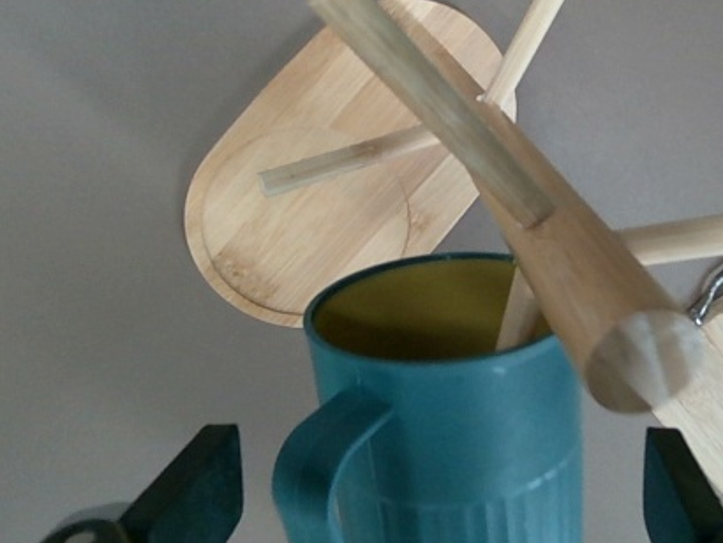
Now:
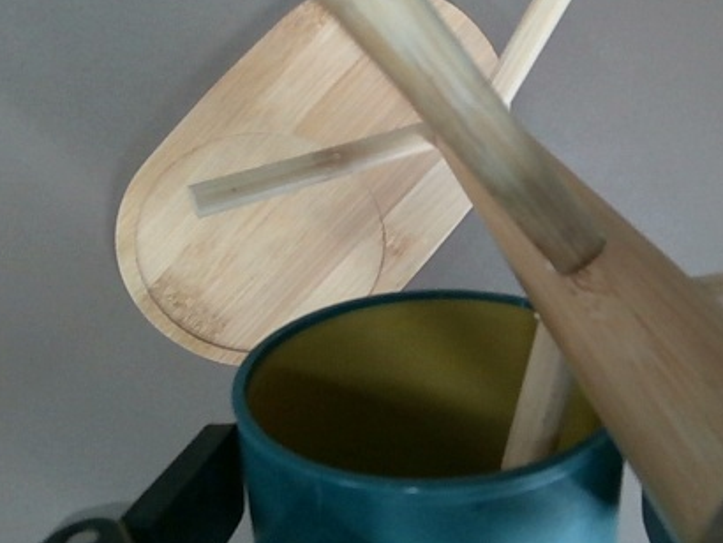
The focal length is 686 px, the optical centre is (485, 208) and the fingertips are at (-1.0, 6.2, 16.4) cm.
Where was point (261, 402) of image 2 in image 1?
[321, 331]
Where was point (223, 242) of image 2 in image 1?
[273, 220]
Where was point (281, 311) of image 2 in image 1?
[323, 278]
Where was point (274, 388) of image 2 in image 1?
[330, 323]
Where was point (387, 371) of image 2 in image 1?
[412, 312]
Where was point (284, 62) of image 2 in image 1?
[323, 67]
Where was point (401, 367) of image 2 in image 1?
[422, 309]
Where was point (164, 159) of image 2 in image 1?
[224, 151]
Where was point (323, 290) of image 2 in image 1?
[358, 260]
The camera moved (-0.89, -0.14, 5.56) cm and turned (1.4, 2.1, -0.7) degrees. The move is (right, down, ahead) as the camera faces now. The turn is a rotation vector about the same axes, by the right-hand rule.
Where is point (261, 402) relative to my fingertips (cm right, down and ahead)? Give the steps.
Match in image 1: (321, 331)
Lens distortion: small
With the camera's turn undone = (321, 331) rotated by (-1.4, -2.1, 0.7) degrees = (292, 347)
Parallax in y = 347 - 402 = -55 px
Pixels from centre = 347 - 208 = 139 px
Depth = (focal length * move down - pixels from centre * move ahead) / parallax = (686 * (-0.14) - 139 * 5.56) / (-55) = (-96.04 - 772.84) / (-55) = -868.88 / (-55) = 15.8 cm
Right of the camera = (x - centre x) * depth / focal length = (261 - 485) * 15.8 / 686 = -5.2 cm
Down from the camera = (y - centre y) * depth / focal length = (402 - 208) * 15.8 / 686 = 4.5 cm
From the fingertips = (right, down, depth) - fingertips = (-5.2, 4.5, 15.8) - (-1.0, 6.2, 16.4) = (-4.2, -1.7, -0.6) cm
Would the fingertips close on that exact spot? no
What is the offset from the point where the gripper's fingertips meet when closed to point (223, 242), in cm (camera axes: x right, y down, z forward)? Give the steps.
Match in image 1: (273, 220)
Lens distortion: small
With the camera's turn undone = (273, 220) rotated by (-1.4, -2.1, 0.7) degrees = (245, 234)
Parallax in x = 245 - 223 = 22 px
Pixels from centre = 245 - 485 = -240 px
Depth = (focal length * move right - pixels from centre * move ahead) / parallax = (686 * (-0.89) - (-240) * 5.56) / 22 = (-610.54 - (-1334.4)) / 22 = 723.86 / 22 = 32.9 cm
Right of the camera = (x - centre x) * depth / focal length = (223 - 485) * 32.9 / 686 = -12.6 cm
Down from the camera = (y - centre y) * depth / focal length = (242 - 208) * 32.9 / 686 = 1.6 cm
From the fingertips = (right, down, depth) - fingertips = (-12.6, 1.6, 32.9) - (-1.0, 6.2, 16.4) = (-11.6, -4.6, 16.5) cm
Would the fingertips close on that exact spot? no
